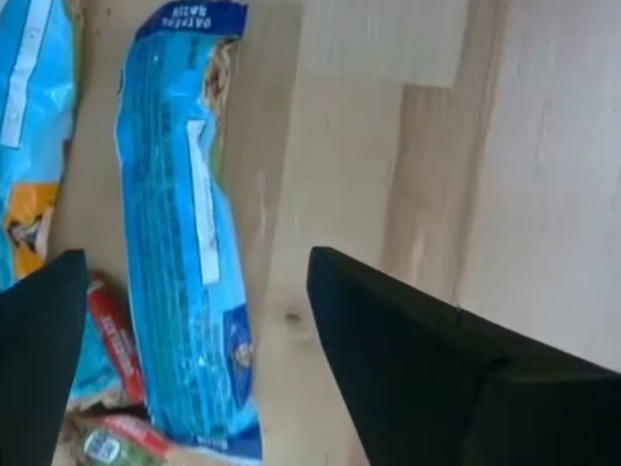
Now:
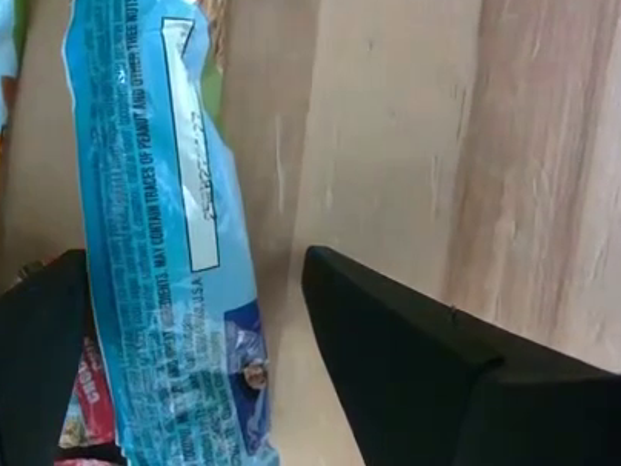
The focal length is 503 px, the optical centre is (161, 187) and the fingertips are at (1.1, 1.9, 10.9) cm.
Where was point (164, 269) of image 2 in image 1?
[184, 283]
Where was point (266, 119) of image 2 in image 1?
[253, 173]
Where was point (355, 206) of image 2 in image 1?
[315, 236]
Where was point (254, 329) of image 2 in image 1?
[243, 324]
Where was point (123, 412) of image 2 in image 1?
[151, 381]
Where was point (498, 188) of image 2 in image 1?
[413, 224]
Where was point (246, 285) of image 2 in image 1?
[238, 293]
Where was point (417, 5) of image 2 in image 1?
[359, 99]
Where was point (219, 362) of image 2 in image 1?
[218, 346]
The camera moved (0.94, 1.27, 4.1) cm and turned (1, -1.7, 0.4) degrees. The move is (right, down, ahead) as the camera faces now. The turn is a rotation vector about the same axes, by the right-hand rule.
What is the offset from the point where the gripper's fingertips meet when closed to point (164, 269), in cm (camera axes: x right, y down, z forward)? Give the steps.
Same point in image 1: (184, 283)
Lens distortion: small
With the camera's turn undone = (184, 283) rotated by (-1, 1.7, -0.4) degrees = (200, 292)
Shift in x = 200 − 164 = 36 px
Pixels from centre = 200 − 161 = 39 px
Depth = (focal length × move right − pixels from centre × move ahead) / shift = (503 × 0.94 − 39 × 4.1) / 36 = (472.82 − 159.9) / 36 = 312.92 / 36 = 8.7 cm
Right of the camera = (x − centre x) × depth / focal length = (164 − 161) × 8.7 / 503 = 0.1 cm
Down from the camera = (y − centre y) × depth / focal length = (269 − 187) × 8.7 / 503 = 1.4 cm
From the fingertips = (right, down, depth) − fingertips = (0.1, 1.4, 8.7) − (1.1, 1.9, 10.9) = (-1.0, -0.5, -2.2) cm
Would the fingertips close on that exact spot? maybe
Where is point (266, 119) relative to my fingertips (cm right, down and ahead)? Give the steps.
Same point in image 1: (253, 173)
Lens distortion: small
With the camera's turn undone = (253, 173) rotated by (-1, 1.7, -0.4) degrees = (268, 181)
Shift in y = 181 − 119 = 62 px
Pixels from centre = 181 − 187 = -6 px
Depth = (focal length × move down − pixels from centre × move ahead) / shift = (503 × 1.27 − (-6) × 4.1) / 62 = (638.81 − (-24.6)) / 62 = 663.41 / 62 = 10.7 cm
Right of the camera = (x − centre x) × depth / focal length = (266 − 161) × 10.7 / 503 = 2.2 cm
Down from the camera = (y − centre y) × depth / focal length = (119 − 187) × 10.7 / 503 = -1.4 cm
From the fingertips = (right, down, depth) − fingertips = (2.2, -1.4, 10.7) − (1.1, 1.9, 10.9) = (1.1, -3.3, -0.2) cm
Would the fingertips close on that exact spot? no
